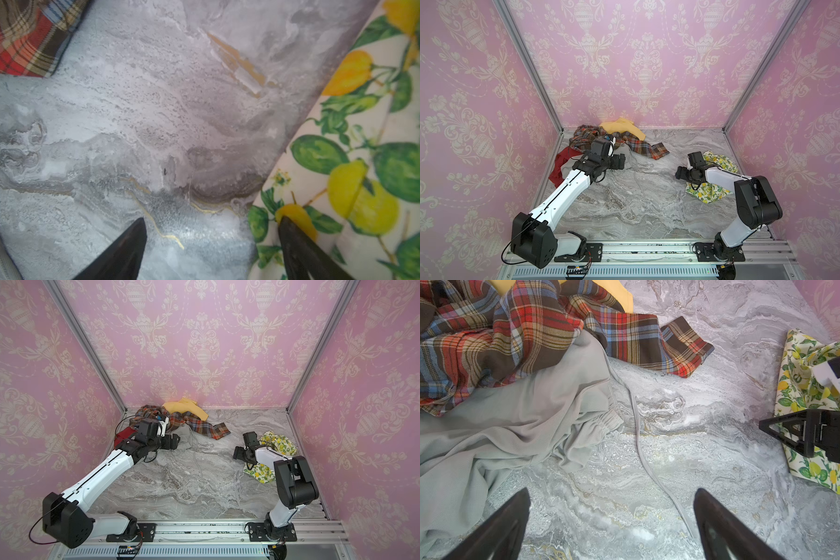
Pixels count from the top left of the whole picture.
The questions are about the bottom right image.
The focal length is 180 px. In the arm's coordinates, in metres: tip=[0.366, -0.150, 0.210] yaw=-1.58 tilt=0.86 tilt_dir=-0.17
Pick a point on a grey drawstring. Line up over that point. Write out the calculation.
Grey drawstring: at (649, 469)
Where the gripper would land: (586, 482)
Error right in the picture ≈ 0.100 m
Error up in the picture ≈ 0.017 m
Picture right, in the arm's axes = (cos(yaw), sin(yaw)) = (cos(-1.58), sin(-1.58)) = (-0.009, -1.000)
Picture up, in the arm's axes = (-sin(yaw), cos(yaw)) = (1.000, -0.009)
Move = error right × picture right + error up × picture up = 0.100 × (-0.009, -1.000) + 0.017 × (1.000, -0.009) = (0.016, -0.100) m
New position = tip + move = (0.366, -0.150) + (0.016, -0.100) = (0.382, -0.250) m
Length of the move = √(0.016² + (-0.100)²) = 0.101 m
Lined up before moving (within 0.02 m)? 0.101 ≥ 0.02, so no
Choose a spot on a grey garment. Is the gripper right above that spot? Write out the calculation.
Grey garment: at (495, 432)
Where the gripper would land: (586, 482)
Error right in the picture ≈ -0.119 m
Error up in the picture ≈ 0.057 m
Picture right, in the arm's axes = (cos(yaw), sin(yaw)) = (cos(-1.58), sin(-1.58)) = (-0.009, -1.000)
Picture up, in the arm's axes = (-sin(yaw), cos(yaw)) = (1.000, -0.009)
Move = error right × picture right + error up × picture up = -0.119 × (-0.009, -1.000) + 0.057 × (1.000, -0.009) = (0.058, 0.118) m
New position = tip + move = (0.366, -0.150) + (0.058, 0.118) = (0.424, -0.032) m
Length of the move = √(0.058² + 0.118²) = 0.131 m
Lined up (within 0.02 m)? 0.131 ≥ 0.02, so no
